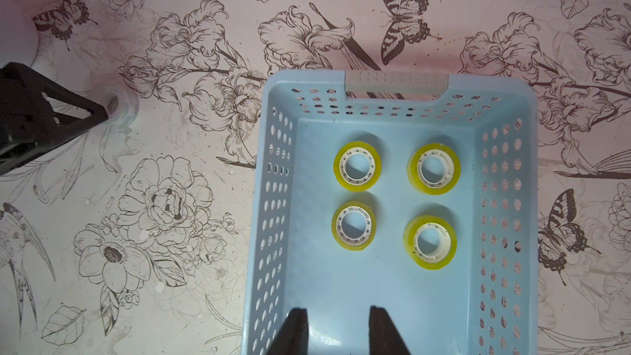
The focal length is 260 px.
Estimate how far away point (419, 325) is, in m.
0.269
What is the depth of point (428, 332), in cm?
26.8
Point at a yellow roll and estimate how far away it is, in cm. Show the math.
Position in the image: (435, 260)
Edges: (404, 242), (456, 242)
Size in pixels = 456 − 404 = 52 px
Actual size ≈ 5.1 cm
Distance from the camera = focal length × actual size / size in pixels = 260 × 5.1 / 52 = 25.5 cm
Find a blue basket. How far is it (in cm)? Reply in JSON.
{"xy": [461, 311], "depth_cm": 26.7}
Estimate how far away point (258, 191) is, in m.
0.206
